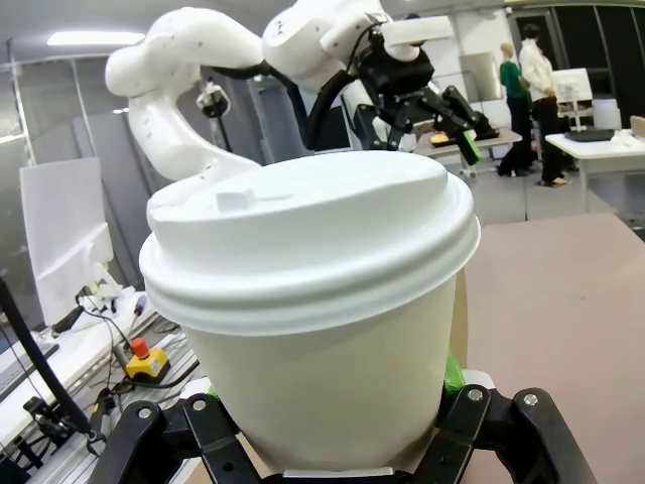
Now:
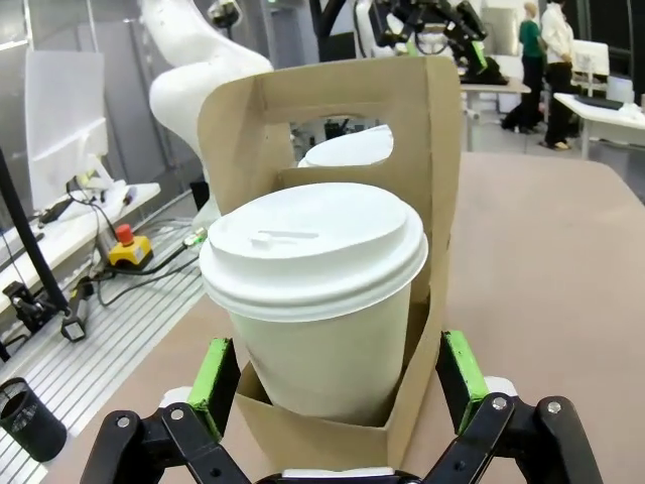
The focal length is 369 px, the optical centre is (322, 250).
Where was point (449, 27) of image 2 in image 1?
[438, 120]
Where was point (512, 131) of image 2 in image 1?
[509, 176]
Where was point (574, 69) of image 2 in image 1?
[559, 100]
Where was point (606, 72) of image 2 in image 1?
[589, 96]
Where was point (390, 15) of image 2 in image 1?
[376, 119]
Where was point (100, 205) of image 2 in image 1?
[111, 316]
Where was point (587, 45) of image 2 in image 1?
[566, 74]
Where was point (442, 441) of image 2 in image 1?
out of view
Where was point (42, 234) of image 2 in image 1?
[57, 345]
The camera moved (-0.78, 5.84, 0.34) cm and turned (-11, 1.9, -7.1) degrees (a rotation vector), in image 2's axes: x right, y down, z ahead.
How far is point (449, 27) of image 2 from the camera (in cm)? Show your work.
Same point in image 1: (438, 120)
Lens distortion: too large to triangulate
Depth ≈ 39.1 cm
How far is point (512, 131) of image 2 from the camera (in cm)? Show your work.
Same point in image 1: (509, 176)
Lens distortion: too large to triangulate
Depth ≈ 400.1 cm
